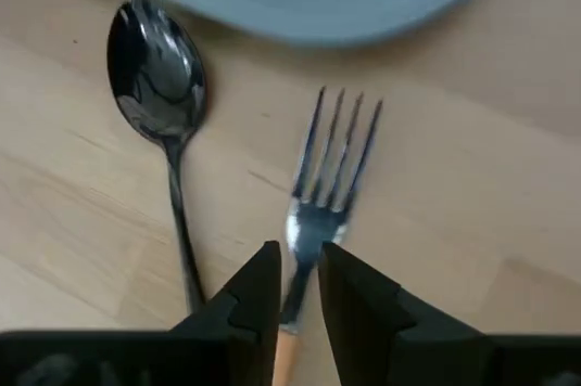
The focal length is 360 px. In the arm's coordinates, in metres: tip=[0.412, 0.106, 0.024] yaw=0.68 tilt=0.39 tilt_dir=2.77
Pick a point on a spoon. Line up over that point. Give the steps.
Spoon: at (155, 68)
Spot straight below the gripper: (312, 240)
Error right in the picture ≈ -0.061 m
Error up in the picture ≈ 0.069 m
Picture right, in the arm's axes = (cos(yaw), sin(yaw)) = (cos(0.68), sin(0.68)) = (0.778, 0.629)
Picture up, in the arm's axes = (-sin(yaw), cos(yaw)) = (-0.629, 0.778)
Move = error right × picture right + error up × picture up = -0.061 × (0.778, 0.629) + 0.069 × (-0.629, 0.778) = (-0.091, 0.015) m
Target = tip + move = (0.412, 0.106) + (-0.091, 0.015) = (0.321, 0.121) m
Length of the move = √((-0.091)² + 0.015²) = 0.092 m
Lined up before the move (within 0.02 m)? 0.092 ≥ 0.02, so no
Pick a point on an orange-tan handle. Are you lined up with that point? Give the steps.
Orange-tan handle: at (288, 341)
Spot straight below the gripper: (312, 240)
Error right in the picture ≈ -0.010 m
Error up in the picture ≈ -0.042 m
Picture right, in the arm's axes = (cos(yaw), sin(yaw)) = (cos(0.68), sin(0.68)) = (0.778, 0.629)
Picture up, in the arm's axes = (-sin(yaw), cos(yaw)) = (-0.629, 0.778)
Move = error right × picture right + error up × picture up = -0.010 × (0.778, 0.629) + (-0.042) × (-0.629, 0.778) = (0.019, -0.039) m
Target = tip + move = (0.412, 0.106) + (0.019, -0.039) = (0.431, 0.067) m
Length of the move = √(0.019² + (-0.039)²) = 0.043 m
Lined up (within 0.02 m)? 0.043 ≥ 0.02, so no
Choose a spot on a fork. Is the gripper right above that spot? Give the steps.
Fork: at (319, 213)
Spot straight below the gripper: (312, 240)
Error right in the picture ≈ 0.002 m
Error up in the picture ≈ 0.011 m
Picture right, in the arm's axes = (cos(yaw), sin(yaw)) = (cos(0.68), sin(0.68)) = (0.778, 0.629)
Picture up, in the arm's axes = (-sin(yaw), cos(yaw)) = (-0.629, 0.778)
Move = error right × picture right + error up × picture up = 0.002 × (0.778, 0.629) + 0.011 × (-0.629, 0.778) = (-0.005, 0.010) m
Target = tip + move = (0.412, 0.106) + (-0.005, 0.010) = (0.407, 0.116) m
Length of the move = √((-0.005)² + 0.010²) = 0.011 m
Lined up (within 0.02 m)? 0.011 < 0.02, so yes
